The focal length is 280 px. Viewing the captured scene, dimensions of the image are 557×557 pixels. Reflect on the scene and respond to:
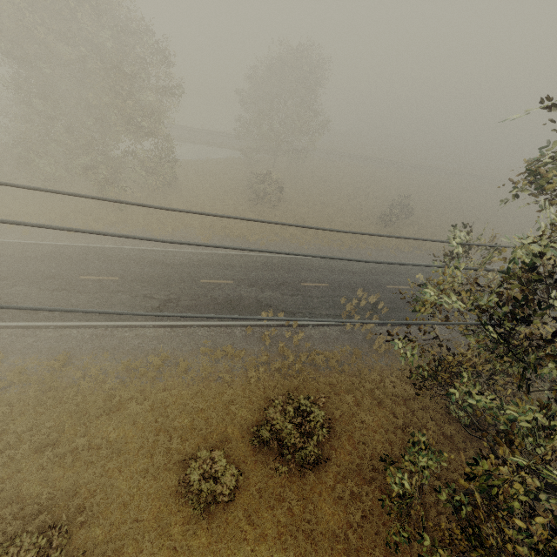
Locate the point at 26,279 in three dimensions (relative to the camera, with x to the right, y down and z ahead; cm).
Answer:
(-1518, 8, 1678)

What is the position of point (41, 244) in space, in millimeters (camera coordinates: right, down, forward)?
(-16526, -2395, 19406)

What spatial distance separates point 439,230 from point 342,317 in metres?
22.2

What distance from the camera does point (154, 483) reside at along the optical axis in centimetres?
1114

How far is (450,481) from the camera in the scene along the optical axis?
1323cm

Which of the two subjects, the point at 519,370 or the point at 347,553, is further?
the point at 347,553

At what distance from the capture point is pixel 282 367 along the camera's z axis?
15914mm

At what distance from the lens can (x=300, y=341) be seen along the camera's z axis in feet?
57.4

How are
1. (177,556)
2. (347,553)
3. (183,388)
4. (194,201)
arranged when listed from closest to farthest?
(177,556)
(347,553)
(183,388)
(194,201)

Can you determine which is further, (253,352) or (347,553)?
(253,352)

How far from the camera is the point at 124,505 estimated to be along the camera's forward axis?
1050cm

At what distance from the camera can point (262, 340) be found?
16891 mm

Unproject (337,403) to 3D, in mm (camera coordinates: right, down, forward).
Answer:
(3154, 6706, 14953)

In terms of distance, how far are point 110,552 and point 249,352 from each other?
9328 mm

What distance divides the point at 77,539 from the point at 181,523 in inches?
135

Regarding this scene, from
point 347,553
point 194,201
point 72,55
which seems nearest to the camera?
point 347,553

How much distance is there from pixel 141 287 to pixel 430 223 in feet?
109

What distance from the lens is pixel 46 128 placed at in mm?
20719

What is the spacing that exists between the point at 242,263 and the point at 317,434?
1361 centimetres

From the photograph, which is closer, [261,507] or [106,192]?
[261,507]

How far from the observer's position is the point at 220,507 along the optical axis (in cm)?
1096

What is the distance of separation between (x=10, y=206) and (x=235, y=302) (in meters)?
19.6
